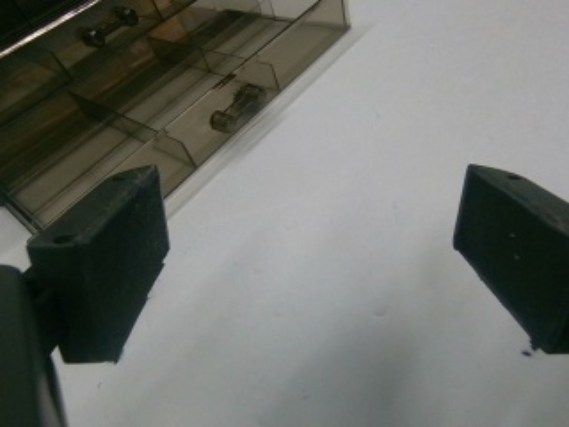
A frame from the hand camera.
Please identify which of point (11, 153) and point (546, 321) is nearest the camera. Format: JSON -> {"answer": "point (546, 321)"}
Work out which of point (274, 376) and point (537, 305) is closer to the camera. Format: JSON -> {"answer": "point (537, 305)"}
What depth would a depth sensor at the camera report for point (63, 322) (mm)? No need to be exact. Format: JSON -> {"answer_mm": 71}
